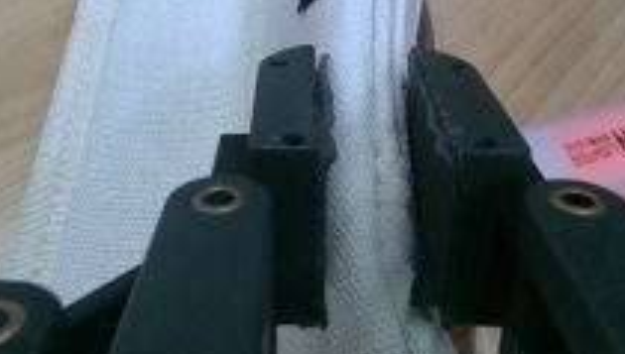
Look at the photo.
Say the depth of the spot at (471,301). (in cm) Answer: 8.9 cm
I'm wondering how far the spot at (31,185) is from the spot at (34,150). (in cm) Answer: 1.4 cm
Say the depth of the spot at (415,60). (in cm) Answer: 11.0 cm
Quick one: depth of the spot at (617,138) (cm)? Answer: 16.8 cm
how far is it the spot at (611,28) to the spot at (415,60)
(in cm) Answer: 19.2 cm
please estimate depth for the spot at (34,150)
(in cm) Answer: 18.2 cm
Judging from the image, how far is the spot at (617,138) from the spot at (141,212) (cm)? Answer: 12.7 cm
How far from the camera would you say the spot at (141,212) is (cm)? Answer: 17.2 cm
